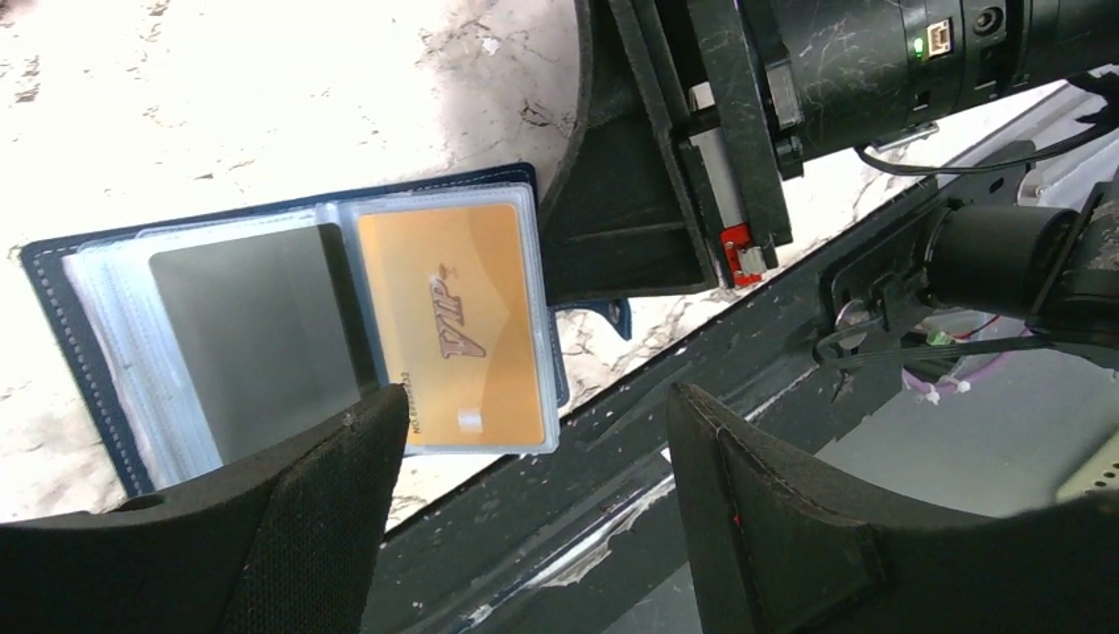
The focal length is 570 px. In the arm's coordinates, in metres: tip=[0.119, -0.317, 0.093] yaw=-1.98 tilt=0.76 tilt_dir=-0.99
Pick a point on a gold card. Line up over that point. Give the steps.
Gold card: pixel (445, 359)
Where the gripper would land: (468, 343)
Gap right in the image ≈ -0.007 m
Gap up in the image ≈ -0.007 m
Image right, in the arm's axes = (cos(yaw), sin(yaw)) = (cos(-1.98), sin(-1.98)) = (-0.398, -0.917)
Image up, in the arm's axes = (-sin(yaw), cos(yaw)) = (0.917, -0.398)
Move = gap right · image right + gap up · image up = -0.007 · (-0.398, -0.917) + (-0.007) · (0.917, -0.398) = (-0.004, 0.009) m
Target = tip + move = (0.119, -0.317) + (-0.004, 0.009) = (0.115, -0.308) m
Distance to move = √((-0.004)² + 0.009²) = 0.010 m
Already lined up (within 0.02 m)? 0.010 < 0.02, so yes
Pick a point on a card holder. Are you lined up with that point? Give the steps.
Card holder: pixel (157, 456)
Where the gripper would land: (468, 343)
Gap right in the image ≈ -0.097 m
Gap up in the image ≈ -0.035 m
Image right, in the arm's axes = (cos(yaw), sin(yaw)) = (cos(-1.98), sin(-1.98)) = (-0.398, -0.917)
Image up, in the arm's axes = (-sin(yaw), cos(yaw)) = (0.917, -0.398)
Move = gap right · image right + gap up · image up = -0.097 · (-0.398, -0.917) + (-0.035) · (0.917, -0.398) = (0.007, 0.103) m
Target = tip + move = (0.119, -0.317) + (0.007, 0.103) = (0.126, -0.214) m
Distance to move = √(0.007² + 0.103²) = 0.103 m
Lined up (within 0.02 m)? 0.103 ≥ 0.02, so no
